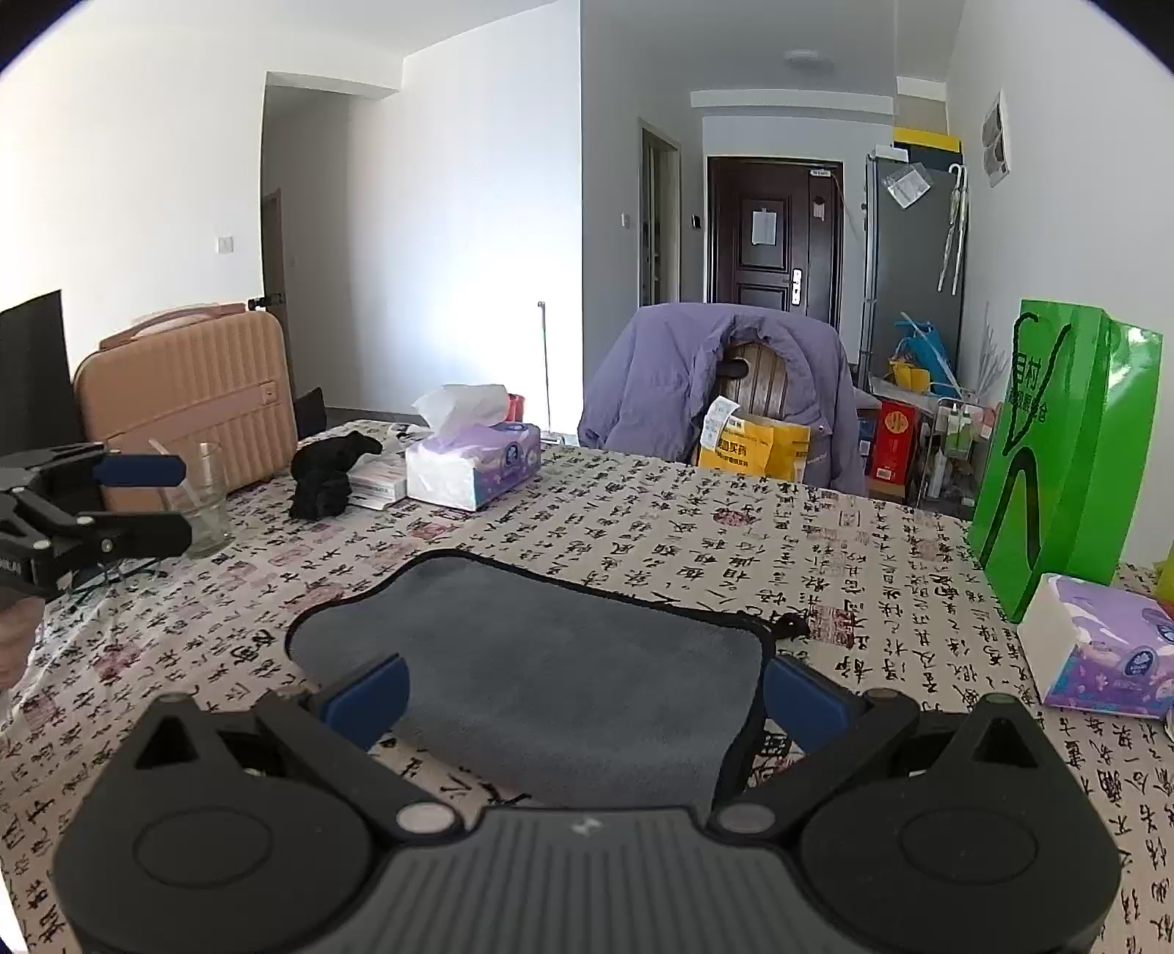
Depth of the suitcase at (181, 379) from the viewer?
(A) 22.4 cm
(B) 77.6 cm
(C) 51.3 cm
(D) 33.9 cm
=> (C)
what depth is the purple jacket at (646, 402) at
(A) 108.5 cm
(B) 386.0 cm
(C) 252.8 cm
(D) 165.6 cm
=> (A)
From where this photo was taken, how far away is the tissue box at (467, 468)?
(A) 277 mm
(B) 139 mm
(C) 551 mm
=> (C)
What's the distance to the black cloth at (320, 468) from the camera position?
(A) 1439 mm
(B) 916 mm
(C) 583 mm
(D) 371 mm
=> (C)
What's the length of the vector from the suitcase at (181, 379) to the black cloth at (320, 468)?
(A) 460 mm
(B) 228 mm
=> (B)
